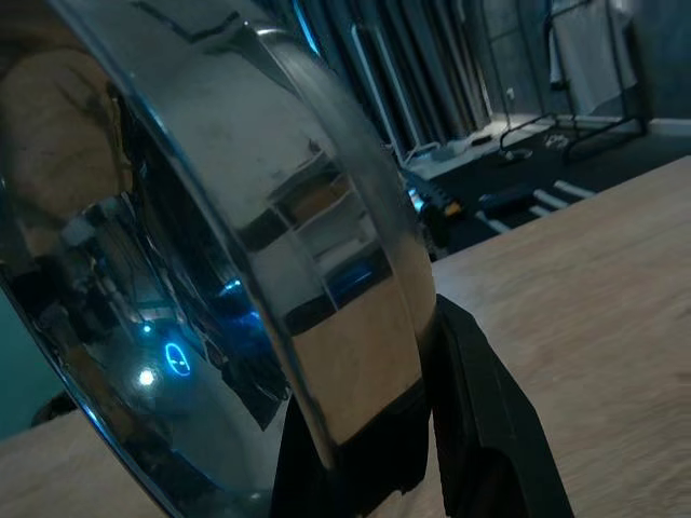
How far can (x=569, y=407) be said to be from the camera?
217 millimetres

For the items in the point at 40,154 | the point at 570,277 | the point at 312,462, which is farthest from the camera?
the point at 570,277

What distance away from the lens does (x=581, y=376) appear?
231 millimetres

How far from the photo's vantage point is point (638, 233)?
330 millimetres

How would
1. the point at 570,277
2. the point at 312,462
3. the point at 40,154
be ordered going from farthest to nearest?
the point at 570,277
the point at 40,154
the point at 312,462

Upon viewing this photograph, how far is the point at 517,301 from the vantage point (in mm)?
317

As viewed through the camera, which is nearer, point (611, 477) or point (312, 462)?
point (312, 462)

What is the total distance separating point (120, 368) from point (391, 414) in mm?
154

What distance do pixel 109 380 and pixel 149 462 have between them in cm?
3.9

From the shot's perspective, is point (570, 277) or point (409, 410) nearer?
point (409, 410)

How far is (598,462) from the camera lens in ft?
0.607

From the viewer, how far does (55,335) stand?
0.176m

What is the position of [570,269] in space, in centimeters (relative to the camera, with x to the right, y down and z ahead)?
(17.1, 1.2, 32.5)

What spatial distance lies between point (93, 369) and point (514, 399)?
0.175m

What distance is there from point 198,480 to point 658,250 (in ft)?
1.043

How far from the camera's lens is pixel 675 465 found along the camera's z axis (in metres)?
0.172

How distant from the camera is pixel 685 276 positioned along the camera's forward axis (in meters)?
0.267

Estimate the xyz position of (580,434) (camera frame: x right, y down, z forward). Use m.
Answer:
(0.110, 0.084, 0.201)

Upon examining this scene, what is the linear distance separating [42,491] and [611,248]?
0.480 meters

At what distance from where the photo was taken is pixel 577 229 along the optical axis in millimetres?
377

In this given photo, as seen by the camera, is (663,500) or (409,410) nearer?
(409,410)

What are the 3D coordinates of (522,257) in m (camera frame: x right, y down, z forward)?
(0.153, 0.004, 0.372)
